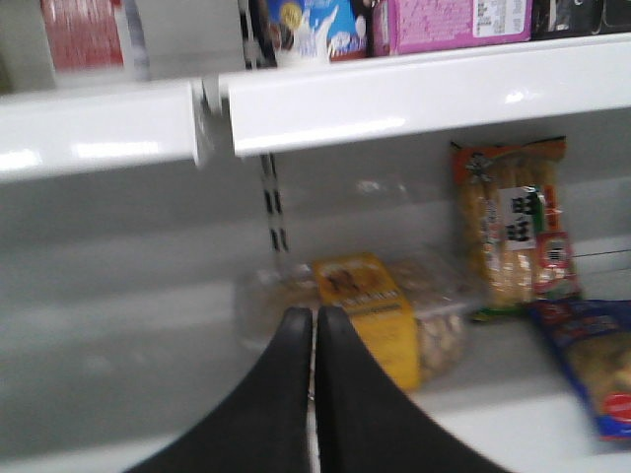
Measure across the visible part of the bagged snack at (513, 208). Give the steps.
Real size ≈ 18.0 cm
Endpoints: (508, 146), (523, 304)
Size in pixels = √((523 − 508)² + (304 − 146)²) = 159 px
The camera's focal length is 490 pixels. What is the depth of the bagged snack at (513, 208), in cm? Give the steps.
Distance = focal length × real size ÷ size in pixels = 490 × 18.0 ÷ 159 = 55.5 cm
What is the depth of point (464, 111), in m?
0.208
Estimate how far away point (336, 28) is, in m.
0.322
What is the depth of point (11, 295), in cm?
62.1
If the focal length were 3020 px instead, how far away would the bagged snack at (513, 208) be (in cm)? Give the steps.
Distance = focal length × real size ÷ size in pixels = 3020 × 18.0 ÷ 159 = 341.9 cm
